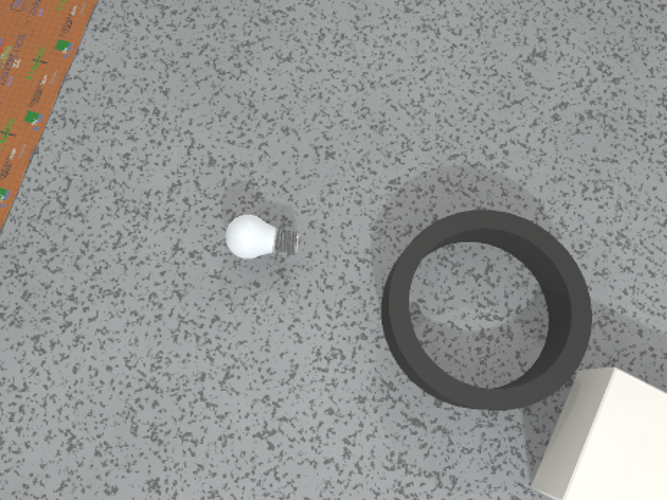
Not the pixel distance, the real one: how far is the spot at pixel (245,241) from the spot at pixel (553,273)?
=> Approximately 5.9 in
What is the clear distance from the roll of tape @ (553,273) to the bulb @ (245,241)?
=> Approximately 1.9 in
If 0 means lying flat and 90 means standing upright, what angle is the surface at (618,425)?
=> Approximately 0°
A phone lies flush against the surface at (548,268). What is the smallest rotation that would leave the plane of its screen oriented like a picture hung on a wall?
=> Approximately 1°
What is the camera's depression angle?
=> Approximately 74°
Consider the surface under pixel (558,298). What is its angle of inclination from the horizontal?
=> Approximately 90°
